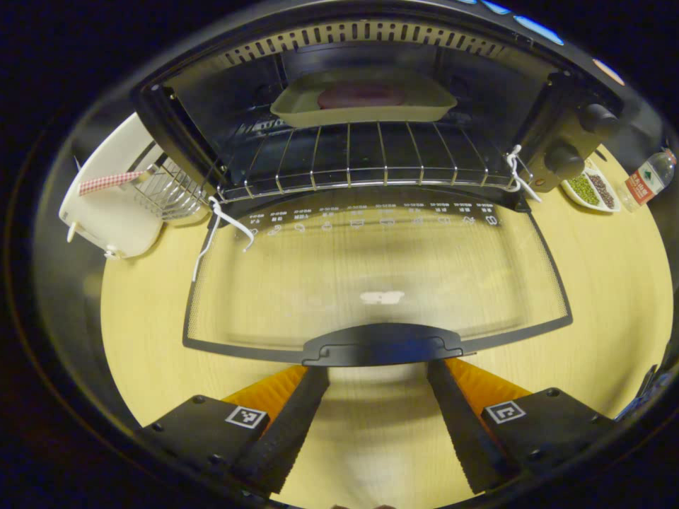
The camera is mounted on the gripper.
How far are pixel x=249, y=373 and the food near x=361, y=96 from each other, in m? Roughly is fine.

0.30 metres

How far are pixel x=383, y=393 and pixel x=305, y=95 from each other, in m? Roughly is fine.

0.31 metres

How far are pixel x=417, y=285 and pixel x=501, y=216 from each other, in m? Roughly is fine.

0.11 metres

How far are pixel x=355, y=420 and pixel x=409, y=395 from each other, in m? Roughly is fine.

0.05 metres

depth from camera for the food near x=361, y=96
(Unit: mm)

Approximately 166 millimetres.

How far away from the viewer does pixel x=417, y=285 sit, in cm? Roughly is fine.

I'd say 16 centimetres.

